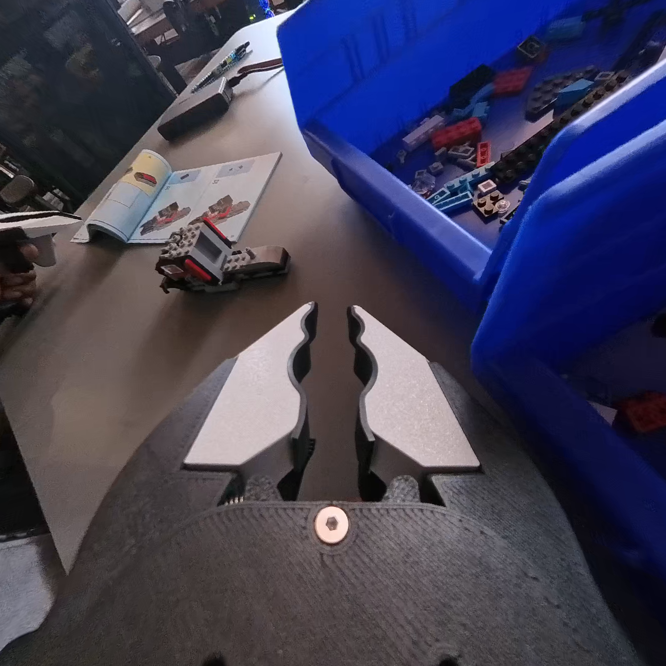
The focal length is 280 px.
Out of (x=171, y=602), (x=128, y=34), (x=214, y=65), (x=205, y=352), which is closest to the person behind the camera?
(x=171, y=602)

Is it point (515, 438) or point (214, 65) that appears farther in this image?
point (214, 65)

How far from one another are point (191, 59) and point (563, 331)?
1.694 m

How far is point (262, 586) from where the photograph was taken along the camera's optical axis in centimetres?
4.3

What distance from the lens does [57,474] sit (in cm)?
23.0

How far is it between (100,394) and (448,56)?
1.344 feet

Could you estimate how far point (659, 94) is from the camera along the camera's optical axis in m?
0.062

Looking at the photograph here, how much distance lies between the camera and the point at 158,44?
1.166 metres

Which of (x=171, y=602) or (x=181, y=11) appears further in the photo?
(x=181, y=11)

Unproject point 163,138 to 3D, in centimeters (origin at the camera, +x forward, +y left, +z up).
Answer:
(48.4, 29.4, 33.7)

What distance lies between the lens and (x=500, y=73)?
8.67 inches

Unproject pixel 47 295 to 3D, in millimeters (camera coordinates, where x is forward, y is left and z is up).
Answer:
(390, 399, 53)

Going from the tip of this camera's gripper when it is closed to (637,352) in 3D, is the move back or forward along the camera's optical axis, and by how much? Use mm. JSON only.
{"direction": "back", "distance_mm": 31}

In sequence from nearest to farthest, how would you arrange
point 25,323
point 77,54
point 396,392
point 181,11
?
1. point 396,392
2. point 25,323
3. point 77,54
4. point 181,11

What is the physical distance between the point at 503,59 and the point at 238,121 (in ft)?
1.080

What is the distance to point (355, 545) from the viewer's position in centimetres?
4.8

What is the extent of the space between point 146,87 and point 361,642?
4.133 feet

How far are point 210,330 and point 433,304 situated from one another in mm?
177

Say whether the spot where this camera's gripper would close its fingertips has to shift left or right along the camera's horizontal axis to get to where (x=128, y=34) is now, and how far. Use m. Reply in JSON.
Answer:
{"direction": "left", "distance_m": 0.547}

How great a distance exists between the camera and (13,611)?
0.170 meters

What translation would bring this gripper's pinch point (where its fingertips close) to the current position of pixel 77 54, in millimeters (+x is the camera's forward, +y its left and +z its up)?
(541, 634, 676)

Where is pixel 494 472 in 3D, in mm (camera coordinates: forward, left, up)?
(64, -37, -32)

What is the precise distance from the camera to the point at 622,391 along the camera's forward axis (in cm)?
11.8

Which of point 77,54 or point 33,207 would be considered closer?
point 77,54

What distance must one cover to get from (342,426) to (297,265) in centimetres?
13.3

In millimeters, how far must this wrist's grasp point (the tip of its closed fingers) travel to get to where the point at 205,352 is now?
129

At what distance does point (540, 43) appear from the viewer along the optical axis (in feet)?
0.706
